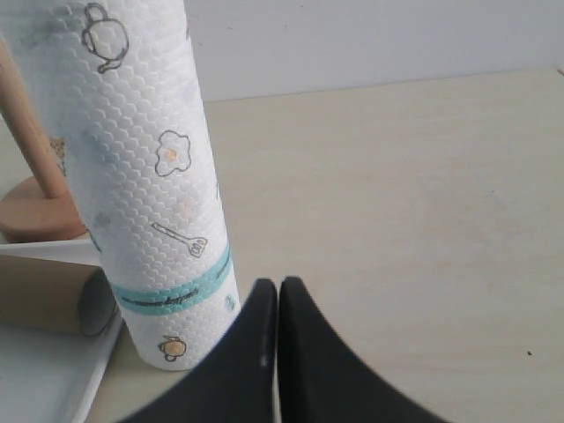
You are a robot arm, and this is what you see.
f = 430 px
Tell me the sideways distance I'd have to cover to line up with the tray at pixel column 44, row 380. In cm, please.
16.3 left
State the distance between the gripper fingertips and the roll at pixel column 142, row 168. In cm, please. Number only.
12.2
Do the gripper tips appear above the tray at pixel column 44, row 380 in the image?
yes
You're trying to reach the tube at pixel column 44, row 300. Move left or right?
left
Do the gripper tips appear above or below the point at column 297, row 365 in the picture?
above
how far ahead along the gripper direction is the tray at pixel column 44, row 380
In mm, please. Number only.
142
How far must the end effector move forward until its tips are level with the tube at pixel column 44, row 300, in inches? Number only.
6.6
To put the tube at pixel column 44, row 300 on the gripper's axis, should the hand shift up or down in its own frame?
down
